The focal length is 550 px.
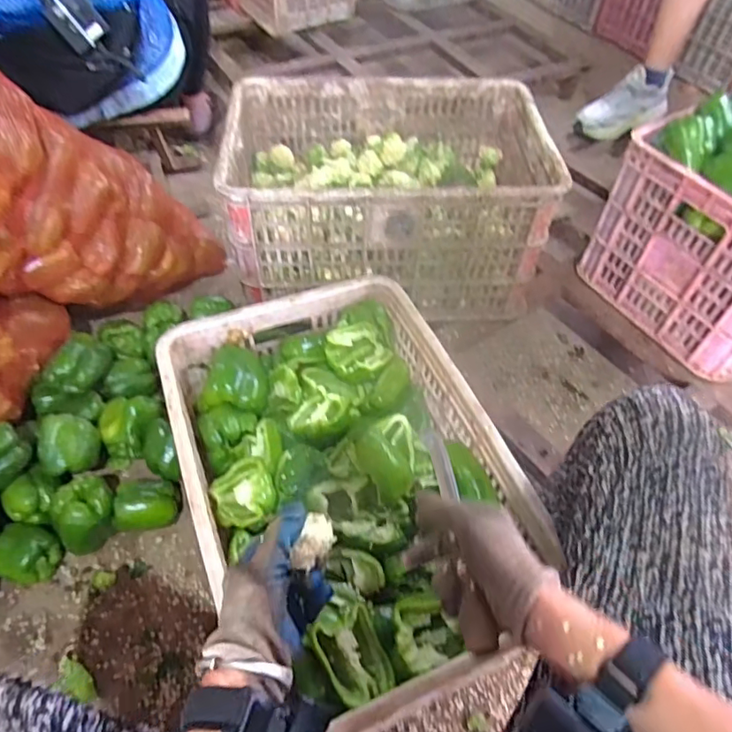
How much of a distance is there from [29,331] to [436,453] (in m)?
0.753

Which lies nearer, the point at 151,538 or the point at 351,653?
the point at 351,653

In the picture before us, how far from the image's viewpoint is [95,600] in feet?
2.603

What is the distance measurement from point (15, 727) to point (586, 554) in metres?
0.420

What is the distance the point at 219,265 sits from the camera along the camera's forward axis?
117.8cm

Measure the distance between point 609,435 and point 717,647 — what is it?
0.166m

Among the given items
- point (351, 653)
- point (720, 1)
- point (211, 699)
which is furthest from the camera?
point (720, 1)

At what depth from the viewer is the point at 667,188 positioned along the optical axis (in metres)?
0.843

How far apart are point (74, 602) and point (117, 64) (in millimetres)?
897

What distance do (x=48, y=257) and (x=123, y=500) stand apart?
15.63 inches

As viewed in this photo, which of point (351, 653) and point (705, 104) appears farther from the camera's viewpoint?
point (705, 104)

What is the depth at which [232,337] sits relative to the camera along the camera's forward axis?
2.568 ft

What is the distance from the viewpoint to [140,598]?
0.797m

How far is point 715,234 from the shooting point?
31.88 inches

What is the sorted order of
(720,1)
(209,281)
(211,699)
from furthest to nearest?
(720,1), (209,281), (211,699)

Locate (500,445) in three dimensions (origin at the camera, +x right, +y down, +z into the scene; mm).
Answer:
(159, 93, 651)

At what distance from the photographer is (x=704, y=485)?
1.385ft

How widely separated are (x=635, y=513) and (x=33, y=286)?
902 millimetres

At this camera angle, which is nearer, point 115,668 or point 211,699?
point 211,699

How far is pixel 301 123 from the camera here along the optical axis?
1.036 meters

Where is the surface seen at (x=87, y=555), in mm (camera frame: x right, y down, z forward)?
(-420, 286, 832)

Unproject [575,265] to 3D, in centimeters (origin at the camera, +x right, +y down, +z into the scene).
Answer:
(41.2, -19.8, 108.5)

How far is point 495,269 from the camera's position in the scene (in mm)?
918
